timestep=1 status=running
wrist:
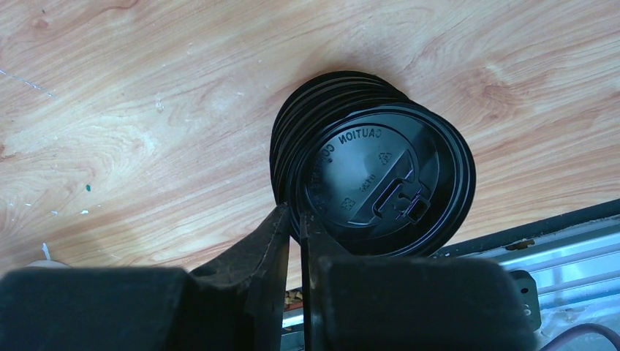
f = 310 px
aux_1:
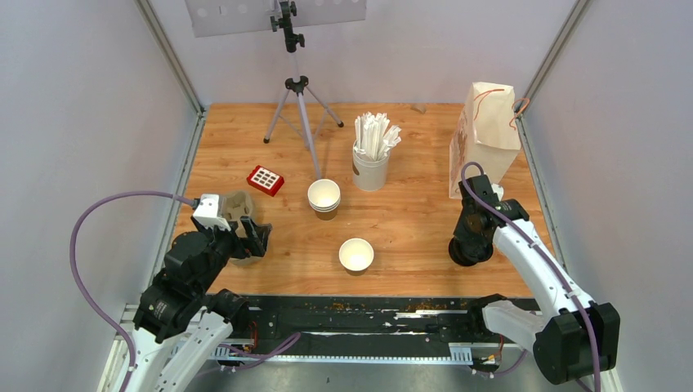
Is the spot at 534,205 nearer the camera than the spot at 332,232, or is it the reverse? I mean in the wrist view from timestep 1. the spot at 332,232
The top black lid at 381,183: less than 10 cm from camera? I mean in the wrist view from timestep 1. no
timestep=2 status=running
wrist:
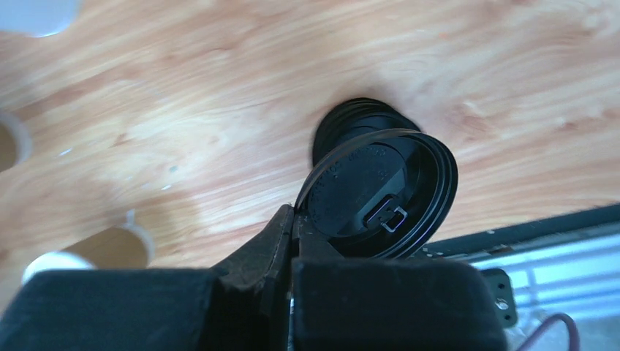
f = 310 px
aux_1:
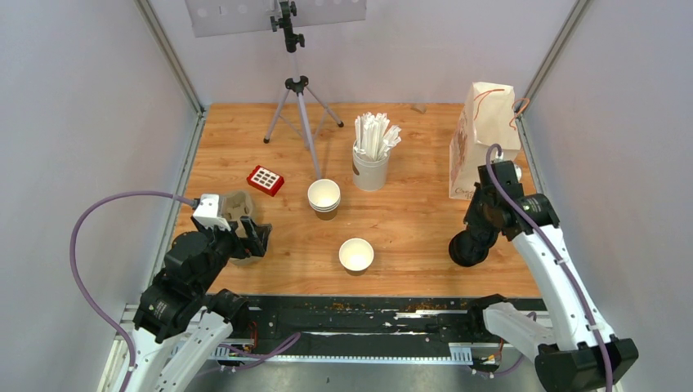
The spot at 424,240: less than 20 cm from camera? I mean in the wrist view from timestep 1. yes
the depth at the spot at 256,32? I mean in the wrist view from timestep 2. approximately 29.1 cm
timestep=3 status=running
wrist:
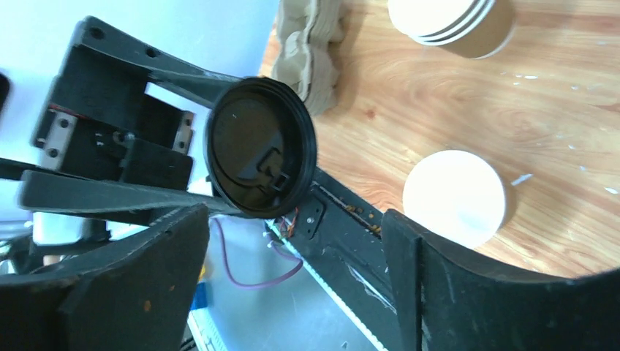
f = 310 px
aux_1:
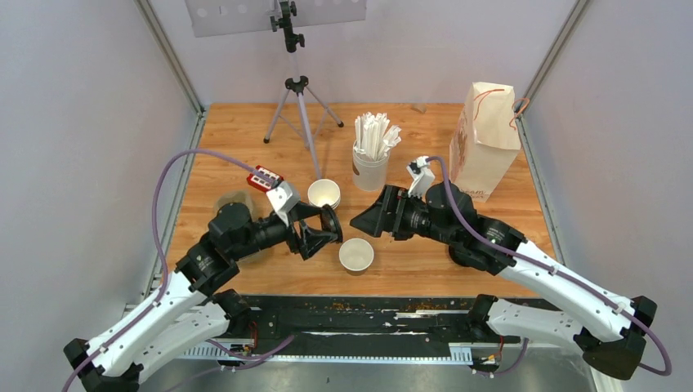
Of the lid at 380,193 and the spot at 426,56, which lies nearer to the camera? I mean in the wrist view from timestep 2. the lid at 380,193
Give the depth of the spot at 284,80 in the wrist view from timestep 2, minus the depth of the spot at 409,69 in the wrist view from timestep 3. -11.7 cm
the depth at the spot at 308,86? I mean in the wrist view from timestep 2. approximately 29.8 cm
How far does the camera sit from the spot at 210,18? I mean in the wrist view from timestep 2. approximately 29.3 cm
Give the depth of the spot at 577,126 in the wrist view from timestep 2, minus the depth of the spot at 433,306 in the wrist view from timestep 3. 18.9 cm
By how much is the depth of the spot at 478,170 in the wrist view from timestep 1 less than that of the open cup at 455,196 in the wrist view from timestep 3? 4.6 cm
